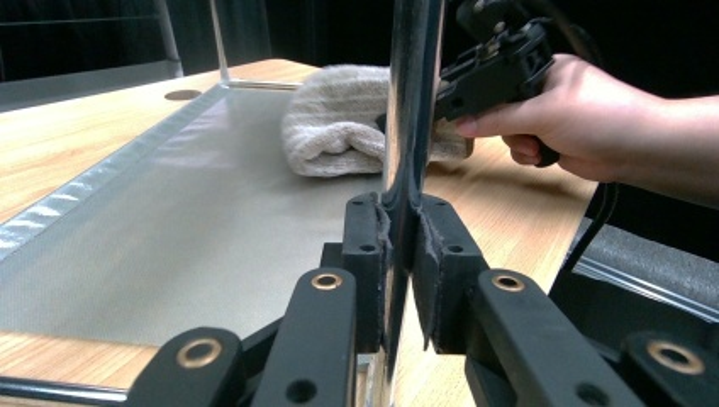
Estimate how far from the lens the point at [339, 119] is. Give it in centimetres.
~32.5 cm.
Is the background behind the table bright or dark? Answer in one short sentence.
The background behind the table is mostly dark.
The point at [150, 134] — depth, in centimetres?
~40.2 cm.
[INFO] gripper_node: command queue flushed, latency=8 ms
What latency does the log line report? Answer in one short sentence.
The log line reports a latency of 8 ms.
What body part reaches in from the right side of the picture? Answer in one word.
Hand
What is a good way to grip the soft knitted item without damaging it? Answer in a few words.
Gently, without pulling the yarn
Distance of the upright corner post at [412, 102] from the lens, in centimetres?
~8.2 cm.
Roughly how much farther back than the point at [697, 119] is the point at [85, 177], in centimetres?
~8.6 cm.
